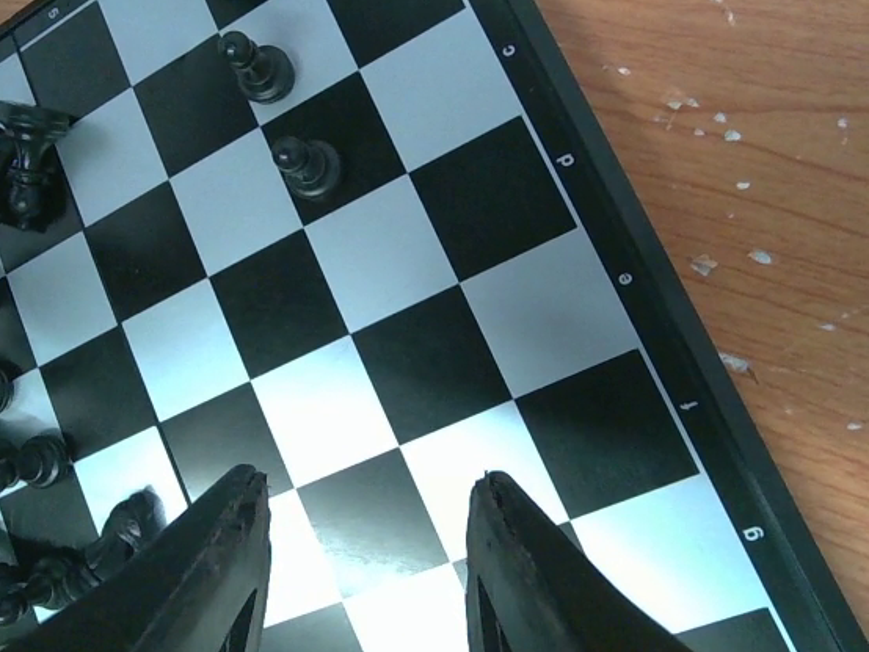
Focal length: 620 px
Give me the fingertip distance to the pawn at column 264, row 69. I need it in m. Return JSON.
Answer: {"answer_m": 0.113}
